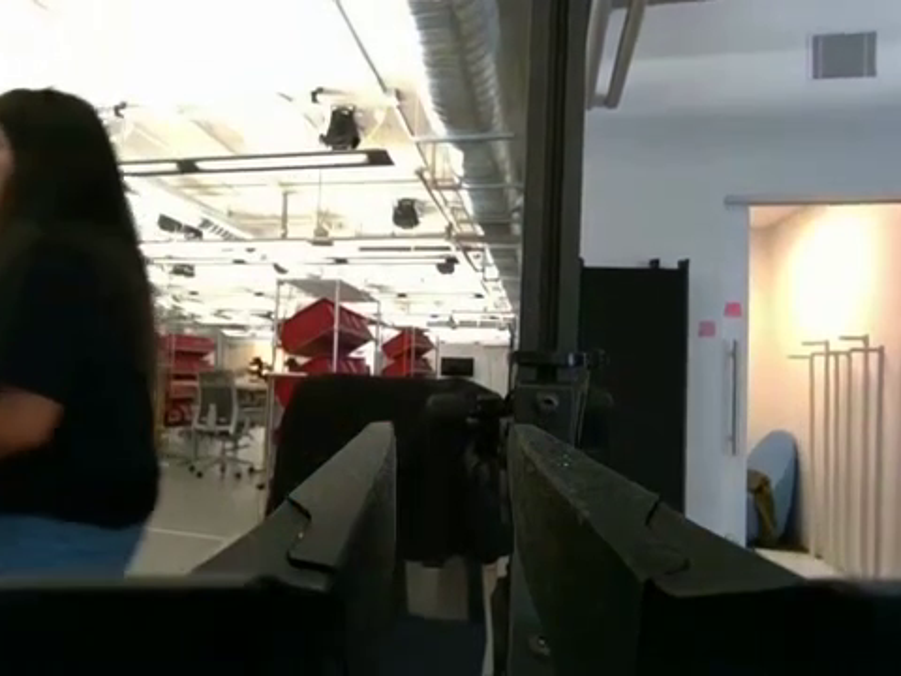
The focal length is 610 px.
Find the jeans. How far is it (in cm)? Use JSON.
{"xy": [38, 547], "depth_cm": 87.5}
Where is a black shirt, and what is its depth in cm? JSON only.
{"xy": [53, 353], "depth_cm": 87.0}
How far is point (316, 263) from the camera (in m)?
5.11
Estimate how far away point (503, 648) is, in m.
0.21
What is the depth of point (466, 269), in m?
4.97
